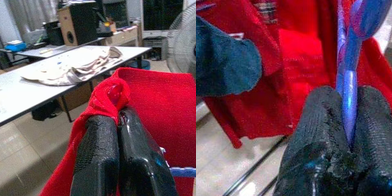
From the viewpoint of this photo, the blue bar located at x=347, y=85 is eighty millimetres away.
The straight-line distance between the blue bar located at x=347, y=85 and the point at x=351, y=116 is eleven millimetres.
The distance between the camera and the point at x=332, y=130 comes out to sixty-six millimetres.
